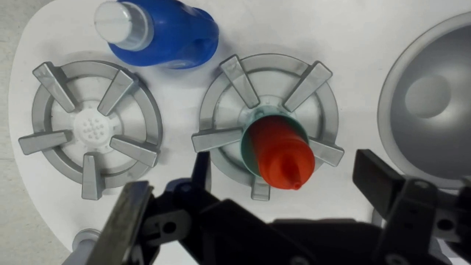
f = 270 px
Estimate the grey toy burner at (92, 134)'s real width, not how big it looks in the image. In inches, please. 5.1
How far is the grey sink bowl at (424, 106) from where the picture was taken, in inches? 10.7
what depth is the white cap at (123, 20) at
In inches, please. 5.1
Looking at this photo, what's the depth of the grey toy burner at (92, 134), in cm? 26.6
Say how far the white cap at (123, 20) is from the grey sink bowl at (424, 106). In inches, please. 11.2
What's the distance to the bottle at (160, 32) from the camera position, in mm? 156
